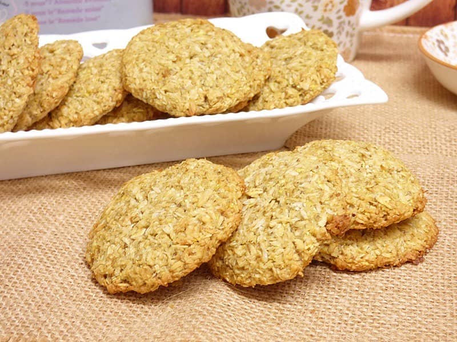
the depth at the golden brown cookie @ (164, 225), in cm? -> 38.8cm.
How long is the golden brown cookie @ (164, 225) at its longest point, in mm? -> I'd put the golden brown cookie @ (164, 225) at 77mm.
